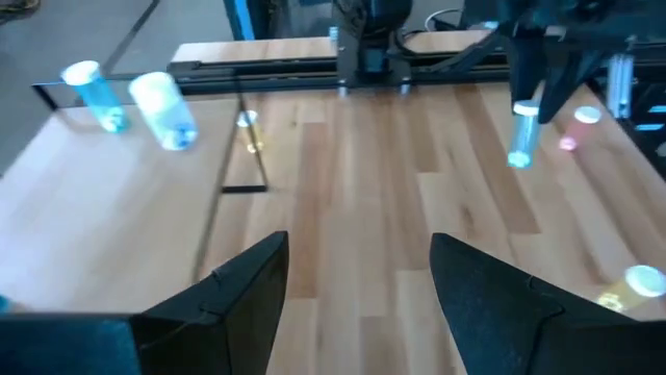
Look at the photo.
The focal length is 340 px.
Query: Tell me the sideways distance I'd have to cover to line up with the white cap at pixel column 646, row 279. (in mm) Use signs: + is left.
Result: -265
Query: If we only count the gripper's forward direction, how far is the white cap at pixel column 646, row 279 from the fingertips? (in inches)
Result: 6.1
